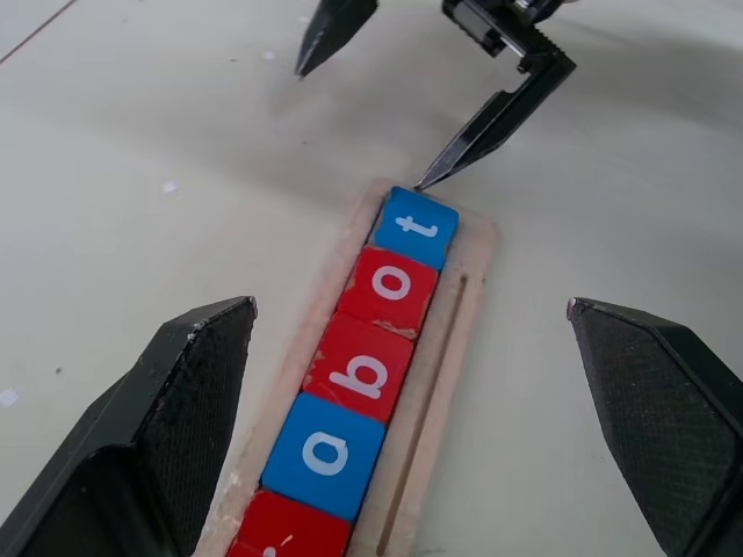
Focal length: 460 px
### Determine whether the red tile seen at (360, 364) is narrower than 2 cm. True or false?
False

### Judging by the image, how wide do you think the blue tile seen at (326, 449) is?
3.2 cm

